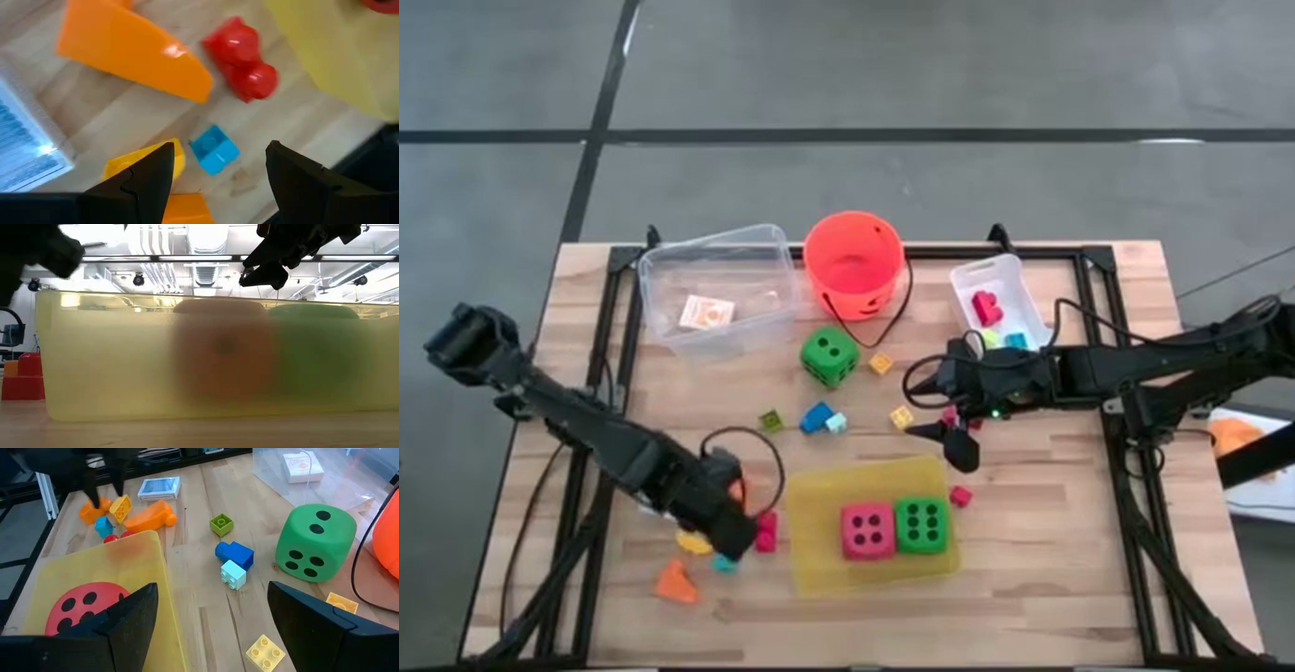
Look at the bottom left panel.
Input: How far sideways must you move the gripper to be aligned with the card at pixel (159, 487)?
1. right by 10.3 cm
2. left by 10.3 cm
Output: 2.
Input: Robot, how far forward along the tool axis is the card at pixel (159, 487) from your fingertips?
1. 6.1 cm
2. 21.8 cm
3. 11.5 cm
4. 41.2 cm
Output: 4.
